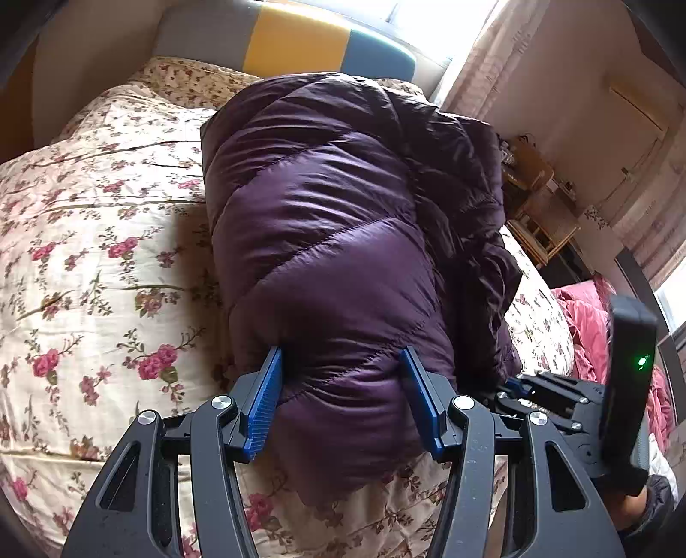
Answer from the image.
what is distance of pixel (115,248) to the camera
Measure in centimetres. 16.2 centimetres or so.
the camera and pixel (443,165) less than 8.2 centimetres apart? No.
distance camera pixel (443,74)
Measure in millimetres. Approximately 1074 millimetres.
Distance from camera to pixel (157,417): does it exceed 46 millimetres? Yes.
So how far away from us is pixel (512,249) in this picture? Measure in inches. About 18.5 inches.
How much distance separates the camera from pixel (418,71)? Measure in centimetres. It's 103.7 centimetres away.
